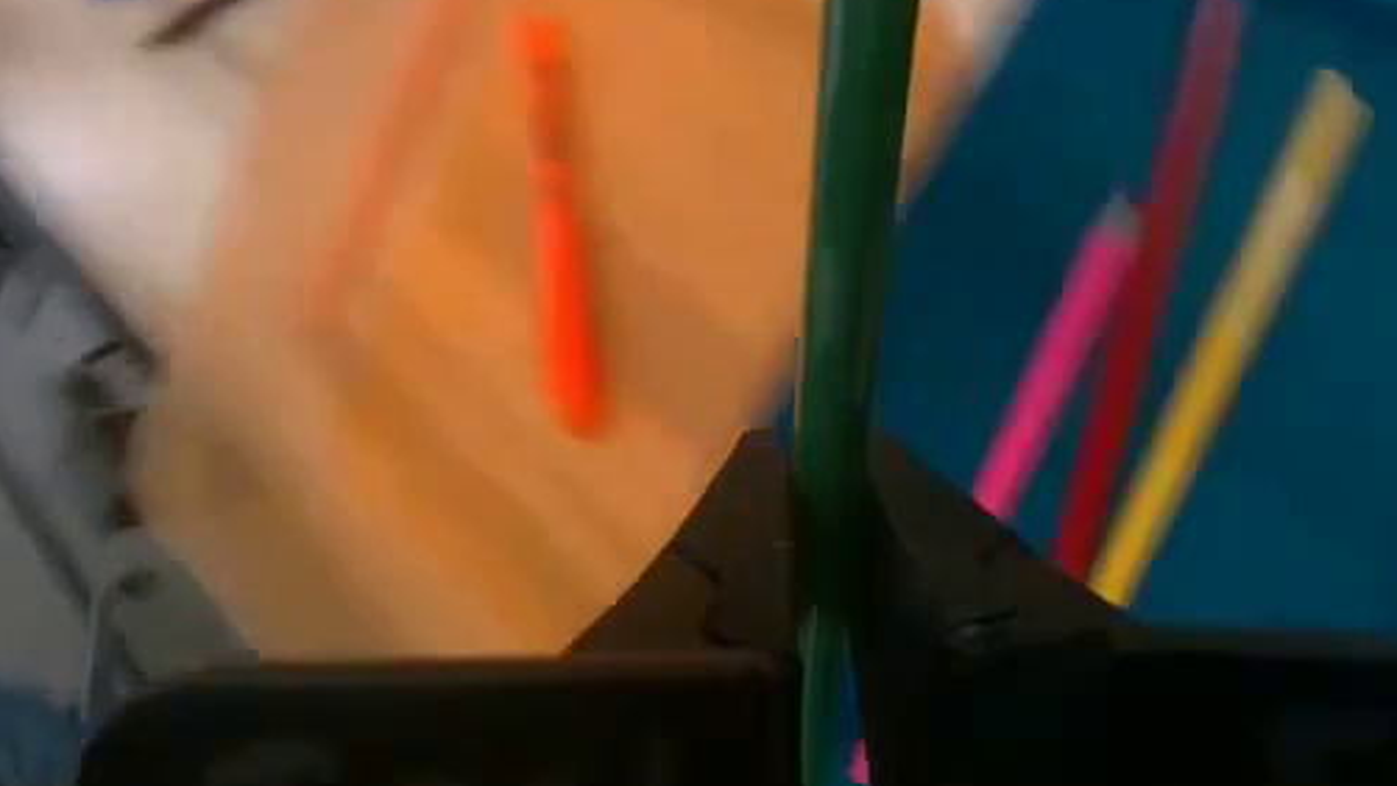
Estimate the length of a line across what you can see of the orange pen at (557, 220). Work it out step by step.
Actual size: about 14.1 cm
Edge pixels: (537, 14), (579, 432)
Size in the image = sqrt((579 - 537)^2 + (432 - 14)^2) = 420 px
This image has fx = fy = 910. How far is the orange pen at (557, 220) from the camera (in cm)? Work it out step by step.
Depth = focal length * actual size / size in the image = 910 * 14.1 / 420 = 30.6 cm
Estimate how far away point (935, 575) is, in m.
0.069
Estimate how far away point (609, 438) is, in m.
0.294
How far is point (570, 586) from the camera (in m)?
0.302
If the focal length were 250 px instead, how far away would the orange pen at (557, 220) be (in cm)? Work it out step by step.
Depth = focal length * actual size / size in the image = 250 * 14.1 / 420 = 8.4 cm
